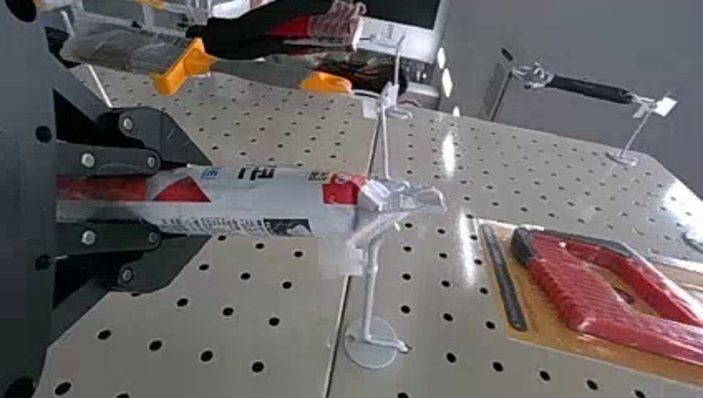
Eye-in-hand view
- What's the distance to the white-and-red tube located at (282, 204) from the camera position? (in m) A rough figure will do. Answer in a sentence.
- The scene depth at the white-and-red tube located at (282, 204) is 0.11 m.
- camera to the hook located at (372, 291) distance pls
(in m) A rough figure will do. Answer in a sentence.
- The scene depth at the hook located at (372, 291) is 0.18 m.
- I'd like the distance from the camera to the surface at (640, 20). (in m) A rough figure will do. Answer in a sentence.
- Relative to the camera, the surface at (640, 20) sits at a depth of 2.53 m.
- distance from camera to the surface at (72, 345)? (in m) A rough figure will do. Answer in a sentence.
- From the viewpoint of this photo, the surface at (72, 345) is 0.19 m away.
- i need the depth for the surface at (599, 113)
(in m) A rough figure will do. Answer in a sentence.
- The image puts the surface at (599, 113) at a depth of 2.78 m.
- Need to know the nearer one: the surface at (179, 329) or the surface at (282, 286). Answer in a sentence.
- The nearer to the camera, of the surface at (179, 329) and the surface at (282, 286), is the surface at (179, 329).
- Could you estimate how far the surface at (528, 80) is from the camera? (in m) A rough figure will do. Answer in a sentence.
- The distance between the lens and the surface at (528, 80) is 0.43 m.
